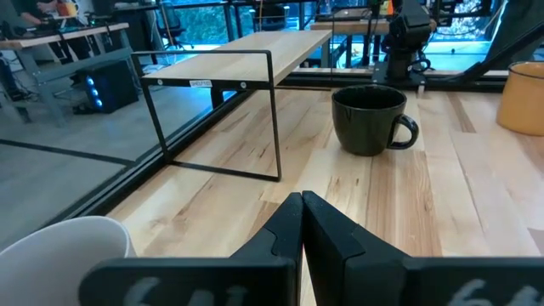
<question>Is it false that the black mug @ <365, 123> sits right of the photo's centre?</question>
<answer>No</answer>
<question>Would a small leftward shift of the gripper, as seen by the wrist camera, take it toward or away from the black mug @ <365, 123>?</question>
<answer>Away from</answer>
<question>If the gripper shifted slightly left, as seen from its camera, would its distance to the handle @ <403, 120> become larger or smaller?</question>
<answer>Larger</answer>
